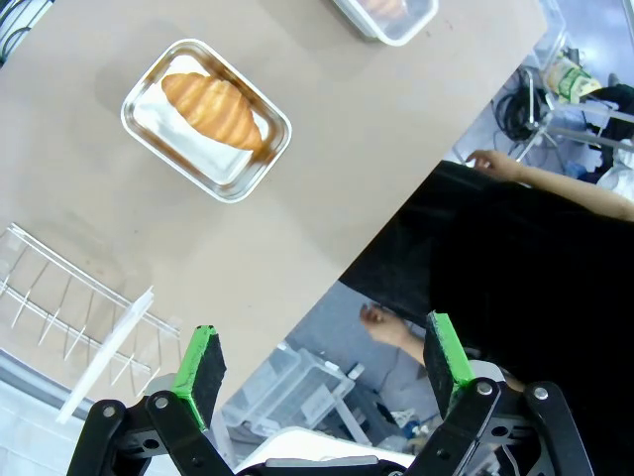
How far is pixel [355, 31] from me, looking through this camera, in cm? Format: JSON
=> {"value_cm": 45.2}
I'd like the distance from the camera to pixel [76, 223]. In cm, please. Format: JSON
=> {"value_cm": 39.3}
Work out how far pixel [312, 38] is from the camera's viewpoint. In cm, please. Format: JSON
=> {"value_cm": 43.4}
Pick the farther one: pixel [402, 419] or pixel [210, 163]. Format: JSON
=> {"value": "pixel [402, 419]"}
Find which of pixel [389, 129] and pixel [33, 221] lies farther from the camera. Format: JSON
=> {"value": "pixel [389, 129]"}
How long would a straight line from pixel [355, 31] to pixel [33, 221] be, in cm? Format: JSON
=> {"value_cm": 51.1}
